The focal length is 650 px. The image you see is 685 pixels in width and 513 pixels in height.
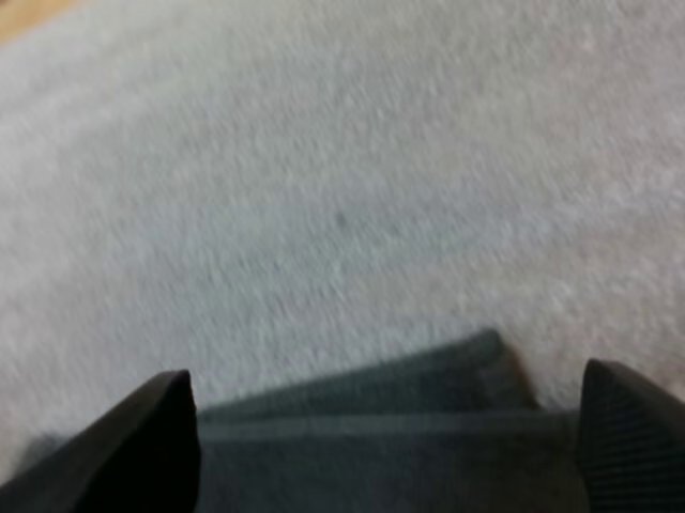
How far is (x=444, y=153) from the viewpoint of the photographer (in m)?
0.250

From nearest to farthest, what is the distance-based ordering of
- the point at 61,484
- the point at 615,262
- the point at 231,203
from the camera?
the point at 61,484 < the point at 615,262 < the point at 231,203

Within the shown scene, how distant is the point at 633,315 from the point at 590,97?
81 mm

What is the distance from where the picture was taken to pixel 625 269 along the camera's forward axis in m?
0.204

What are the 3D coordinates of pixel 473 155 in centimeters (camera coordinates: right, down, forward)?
(4.6, -4.2, 24.4)

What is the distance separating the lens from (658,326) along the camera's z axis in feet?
0.637

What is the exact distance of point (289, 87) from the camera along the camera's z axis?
30.3 cm

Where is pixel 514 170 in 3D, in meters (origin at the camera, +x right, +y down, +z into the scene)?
(0.059, -0.035, 0.234)

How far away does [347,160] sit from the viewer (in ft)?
0.890

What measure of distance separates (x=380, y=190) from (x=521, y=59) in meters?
0.073

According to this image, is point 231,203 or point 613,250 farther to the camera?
point 231,203

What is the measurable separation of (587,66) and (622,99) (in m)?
0.020

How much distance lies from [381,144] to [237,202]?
0.072 m

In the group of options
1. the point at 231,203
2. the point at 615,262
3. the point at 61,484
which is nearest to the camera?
the point at 61,484

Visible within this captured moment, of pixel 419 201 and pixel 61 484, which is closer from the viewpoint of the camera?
pixel 61 484

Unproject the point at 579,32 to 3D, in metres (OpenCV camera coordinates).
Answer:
(0.085, -0.087, 0.242)

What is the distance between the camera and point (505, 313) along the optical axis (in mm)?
216

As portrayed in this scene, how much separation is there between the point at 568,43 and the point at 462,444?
0.493 feet

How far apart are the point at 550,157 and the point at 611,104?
2.7 cm

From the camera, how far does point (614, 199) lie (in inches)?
8.43

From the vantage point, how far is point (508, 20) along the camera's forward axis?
0.848ft

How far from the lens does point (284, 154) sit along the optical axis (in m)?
0.290
